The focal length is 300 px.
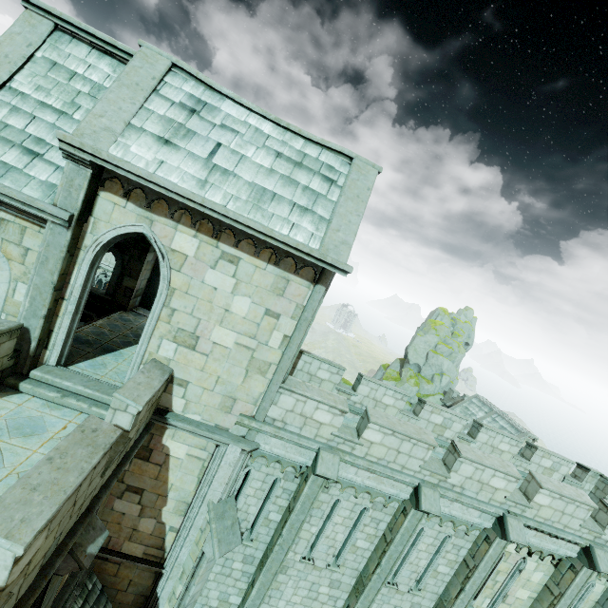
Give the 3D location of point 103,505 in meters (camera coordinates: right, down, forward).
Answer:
(-5.39, 5.42, 8.16)

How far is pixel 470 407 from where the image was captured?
38.3m

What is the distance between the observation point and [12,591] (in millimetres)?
3715

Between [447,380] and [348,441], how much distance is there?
43.2 meters

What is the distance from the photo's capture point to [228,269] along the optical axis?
7820 mm

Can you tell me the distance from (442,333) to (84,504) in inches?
2028

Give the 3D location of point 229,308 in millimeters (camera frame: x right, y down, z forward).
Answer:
(-1966, 113, 8016)

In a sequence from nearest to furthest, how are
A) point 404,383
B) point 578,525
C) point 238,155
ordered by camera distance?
point 238,155 → point 578,525 → point 404,383

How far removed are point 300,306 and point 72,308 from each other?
5777mm

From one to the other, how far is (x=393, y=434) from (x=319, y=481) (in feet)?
8.44

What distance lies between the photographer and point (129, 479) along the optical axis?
874cm

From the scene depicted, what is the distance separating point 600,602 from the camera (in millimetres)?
11391

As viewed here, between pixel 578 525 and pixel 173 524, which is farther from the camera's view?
pixel 578 525

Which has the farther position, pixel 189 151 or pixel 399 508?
pixel 399 508

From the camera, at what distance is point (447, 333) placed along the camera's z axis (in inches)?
1973

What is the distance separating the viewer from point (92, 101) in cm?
791

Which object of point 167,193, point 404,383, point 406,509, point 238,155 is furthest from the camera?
point 404,383

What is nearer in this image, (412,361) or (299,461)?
(299,461)

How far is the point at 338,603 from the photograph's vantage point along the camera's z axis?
34.2ft

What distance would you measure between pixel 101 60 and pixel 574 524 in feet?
67.1

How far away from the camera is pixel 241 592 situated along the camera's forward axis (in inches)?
392

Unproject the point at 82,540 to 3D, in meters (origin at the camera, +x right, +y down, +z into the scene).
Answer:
(-3.80, 4.04, 5.21)

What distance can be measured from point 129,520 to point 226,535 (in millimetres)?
2987
